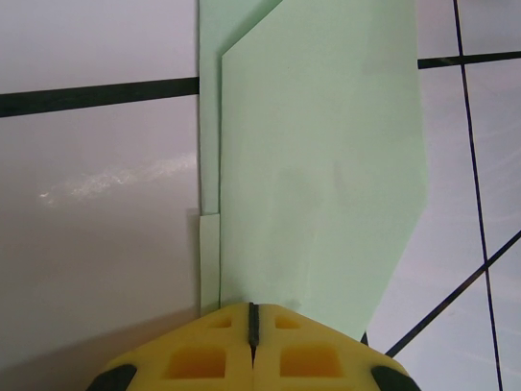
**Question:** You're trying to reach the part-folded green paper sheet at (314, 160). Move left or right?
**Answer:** right

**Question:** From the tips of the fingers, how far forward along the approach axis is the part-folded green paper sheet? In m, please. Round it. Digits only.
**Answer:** 0.04

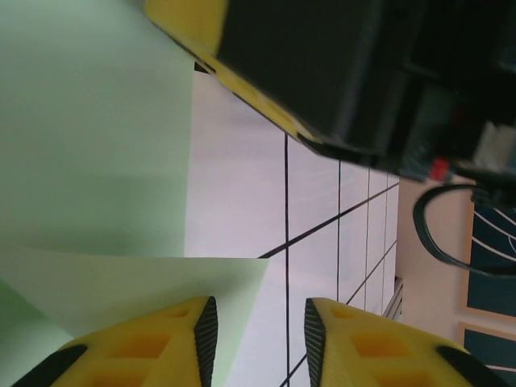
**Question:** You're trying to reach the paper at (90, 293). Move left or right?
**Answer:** left

